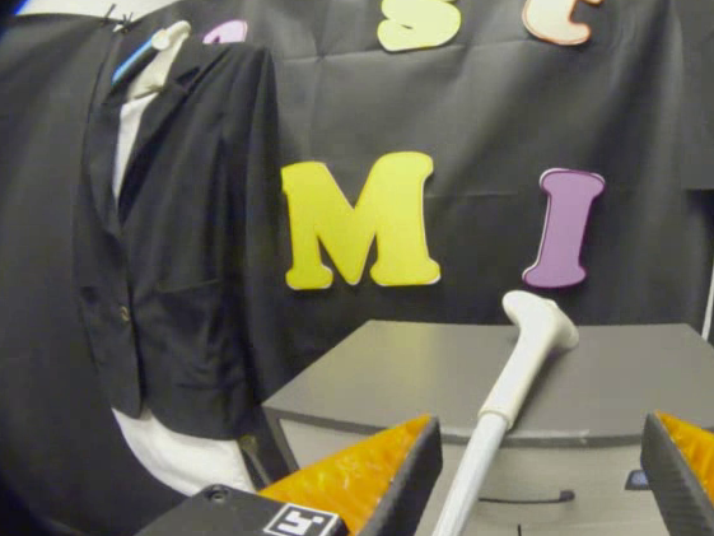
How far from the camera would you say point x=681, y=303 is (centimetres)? approx. 64.8 cm
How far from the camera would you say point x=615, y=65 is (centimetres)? approx. 63.1 cm
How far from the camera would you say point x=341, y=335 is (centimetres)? approx. 93.7 cm
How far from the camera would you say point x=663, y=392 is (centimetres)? approx. 27.7 cm
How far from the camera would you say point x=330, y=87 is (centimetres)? approx. 87.3 cm
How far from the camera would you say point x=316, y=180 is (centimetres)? approx. 88.3 cm
